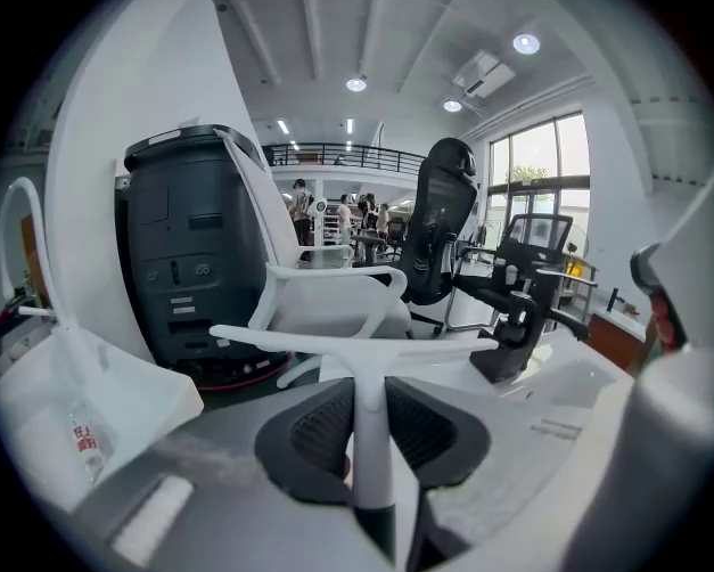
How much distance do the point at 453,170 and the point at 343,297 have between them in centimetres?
73.8

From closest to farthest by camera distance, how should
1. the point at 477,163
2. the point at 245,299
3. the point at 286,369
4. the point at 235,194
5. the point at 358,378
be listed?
1. the point at 358,378
2. the point at 235,194
3. the point at 245,299
4. the point at 286,369
5. the point at 477,163

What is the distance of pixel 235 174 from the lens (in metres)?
0.456

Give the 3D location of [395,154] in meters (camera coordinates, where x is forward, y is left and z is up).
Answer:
(4.626, -1.213, 4.204)

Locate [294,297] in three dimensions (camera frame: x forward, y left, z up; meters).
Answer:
(0.511, 0.193, -0.037)

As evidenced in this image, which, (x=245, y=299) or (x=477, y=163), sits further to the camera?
(x=477, y=163)

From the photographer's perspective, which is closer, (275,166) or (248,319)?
(248,319)

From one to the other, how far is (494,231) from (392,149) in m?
3.992

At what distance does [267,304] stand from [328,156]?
609.0 centimetres

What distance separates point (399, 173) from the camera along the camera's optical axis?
4680 millimetres

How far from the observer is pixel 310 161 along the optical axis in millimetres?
4735

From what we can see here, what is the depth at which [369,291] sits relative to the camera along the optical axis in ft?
2.061

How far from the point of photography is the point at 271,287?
36.1cm

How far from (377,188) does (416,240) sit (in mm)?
5242

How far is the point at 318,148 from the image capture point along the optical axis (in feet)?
15.088

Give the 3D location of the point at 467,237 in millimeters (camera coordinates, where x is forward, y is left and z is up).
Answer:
(4535, -3315, 1473)

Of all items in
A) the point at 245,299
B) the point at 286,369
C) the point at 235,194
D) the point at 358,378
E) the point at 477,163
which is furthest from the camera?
the point at 477,163

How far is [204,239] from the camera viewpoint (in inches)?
17.83

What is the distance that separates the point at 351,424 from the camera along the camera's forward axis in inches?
3.68

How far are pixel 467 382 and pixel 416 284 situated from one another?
2.080ft

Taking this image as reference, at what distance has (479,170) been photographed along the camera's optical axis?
4010 mm

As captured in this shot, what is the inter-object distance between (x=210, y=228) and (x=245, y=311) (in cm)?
32.6

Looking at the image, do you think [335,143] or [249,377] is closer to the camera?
[249,377]
